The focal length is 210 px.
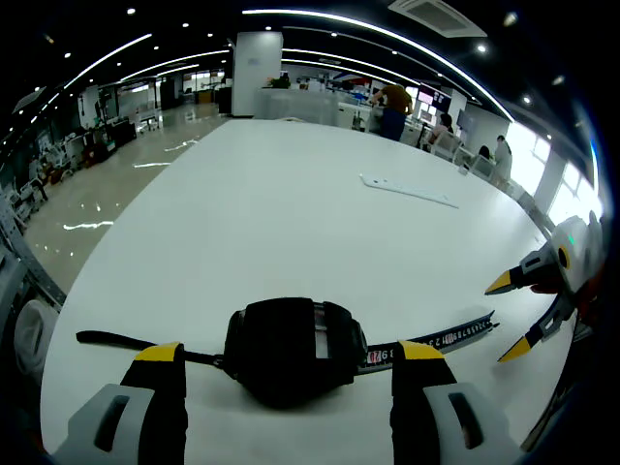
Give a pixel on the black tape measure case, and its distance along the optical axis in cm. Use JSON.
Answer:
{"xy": [295, 361], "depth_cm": 7.8}

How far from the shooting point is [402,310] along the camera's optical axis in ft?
0.647

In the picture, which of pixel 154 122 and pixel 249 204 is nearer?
pixel 249 204

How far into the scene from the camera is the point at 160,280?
0.188 metres

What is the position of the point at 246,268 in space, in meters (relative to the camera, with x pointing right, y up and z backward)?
(-0.055, -0.025, -0.216)

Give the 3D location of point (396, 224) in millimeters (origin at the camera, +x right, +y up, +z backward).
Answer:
(164, 35, -312)

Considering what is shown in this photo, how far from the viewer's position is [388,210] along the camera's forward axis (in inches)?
13.41

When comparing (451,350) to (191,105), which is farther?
(191,105)

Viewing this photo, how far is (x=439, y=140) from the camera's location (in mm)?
2343

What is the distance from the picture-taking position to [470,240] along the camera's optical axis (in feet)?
1.048

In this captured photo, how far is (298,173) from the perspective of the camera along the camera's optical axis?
39.6cm

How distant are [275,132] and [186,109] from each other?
5.848m

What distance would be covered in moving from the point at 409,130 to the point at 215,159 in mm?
3600

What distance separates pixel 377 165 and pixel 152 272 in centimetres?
56.3

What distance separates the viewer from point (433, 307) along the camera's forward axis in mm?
201

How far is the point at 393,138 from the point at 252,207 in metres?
3.132

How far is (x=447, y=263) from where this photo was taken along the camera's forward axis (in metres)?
0.258

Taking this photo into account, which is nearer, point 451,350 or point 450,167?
point 451,350
